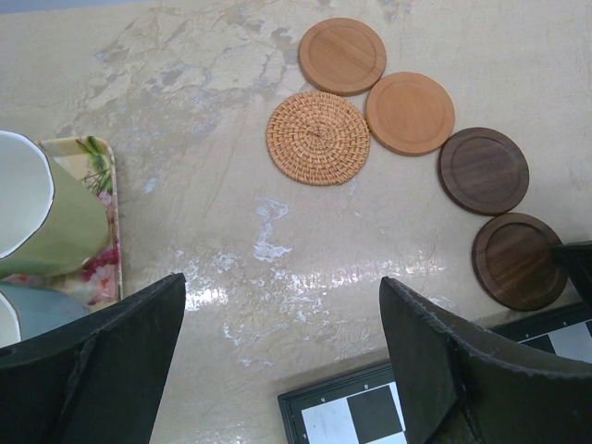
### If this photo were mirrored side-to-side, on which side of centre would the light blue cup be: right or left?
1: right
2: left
1

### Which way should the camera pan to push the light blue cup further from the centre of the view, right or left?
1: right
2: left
1

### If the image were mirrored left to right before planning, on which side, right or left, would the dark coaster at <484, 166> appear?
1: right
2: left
2

